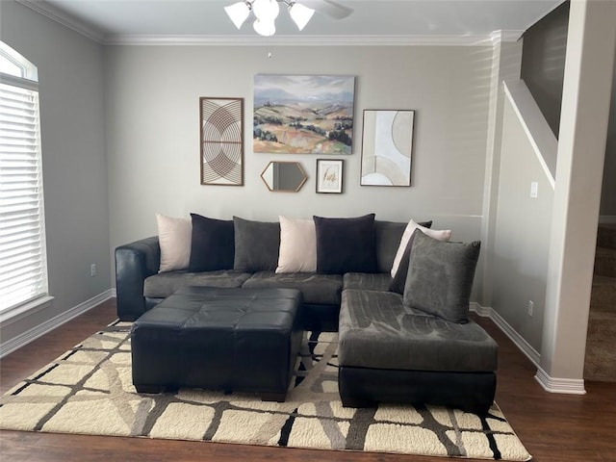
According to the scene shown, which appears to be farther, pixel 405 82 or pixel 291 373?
pixel 405 82

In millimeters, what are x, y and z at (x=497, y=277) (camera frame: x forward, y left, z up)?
(4297, -1741, -430)

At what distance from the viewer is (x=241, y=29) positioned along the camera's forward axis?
4.21 metres

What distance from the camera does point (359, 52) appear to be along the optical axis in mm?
4406

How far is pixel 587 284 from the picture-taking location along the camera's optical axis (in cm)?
283

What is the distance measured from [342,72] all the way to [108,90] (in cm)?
232

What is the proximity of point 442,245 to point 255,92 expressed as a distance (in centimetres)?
248

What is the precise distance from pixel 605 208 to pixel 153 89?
4626 millimetres

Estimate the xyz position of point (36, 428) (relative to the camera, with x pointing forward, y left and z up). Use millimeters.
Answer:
(2391, 1393, -1013)

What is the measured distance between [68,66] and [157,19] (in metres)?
0.86

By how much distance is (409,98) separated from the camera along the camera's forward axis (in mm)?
4430

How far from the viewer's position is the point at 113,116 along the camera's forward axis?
467 centimetres

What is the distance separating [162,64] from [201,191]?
50.8 inches

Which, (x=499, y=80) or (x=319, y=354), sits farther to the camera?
(x=499, y=80)

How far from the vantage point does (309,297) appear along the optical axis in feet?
12.3

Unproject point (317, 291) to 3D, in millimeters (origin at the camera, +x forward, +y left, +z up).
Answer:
(3754, -74, -484)

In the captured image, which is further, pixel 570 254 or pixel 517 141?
pixel 517 141

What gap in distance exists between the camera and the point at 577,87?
274cm

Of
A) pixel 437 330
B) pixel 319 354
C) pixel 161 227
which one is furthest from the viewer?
pixel 161 227

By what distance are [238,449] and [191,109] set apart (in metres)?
3.34

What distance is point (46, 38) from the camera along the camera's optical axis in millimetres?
3688

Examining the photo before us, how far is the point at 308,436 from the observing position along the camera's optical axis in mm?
2369

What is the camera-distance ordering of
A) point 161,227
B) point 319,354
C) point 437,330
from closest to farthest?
point 437,330 → point 319,354 → point 161,227
